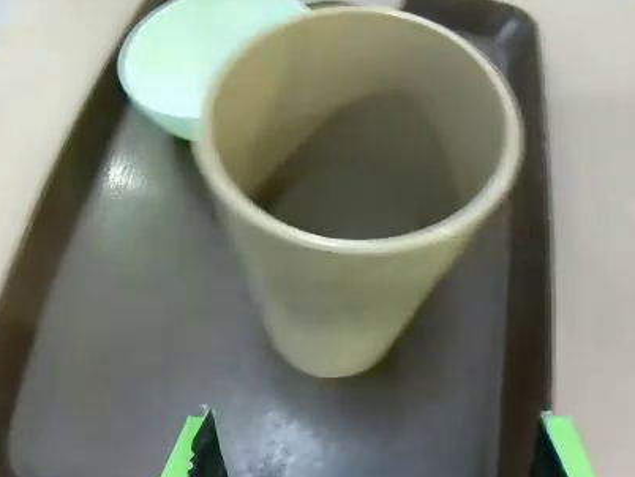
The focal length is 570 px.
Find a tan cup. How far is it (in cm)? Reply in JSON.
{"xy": [360, 147], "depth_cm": 22.6}
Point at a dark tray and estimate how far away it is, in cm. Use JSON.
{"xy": [383, 476], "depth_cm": 26.1}
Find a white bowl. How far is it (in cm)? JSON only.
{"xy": [171, 57], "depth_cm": 34.1}
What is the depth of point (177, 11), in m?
0.324
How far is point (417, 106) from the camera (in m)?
0.197
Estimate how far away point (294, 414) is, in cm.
27.1
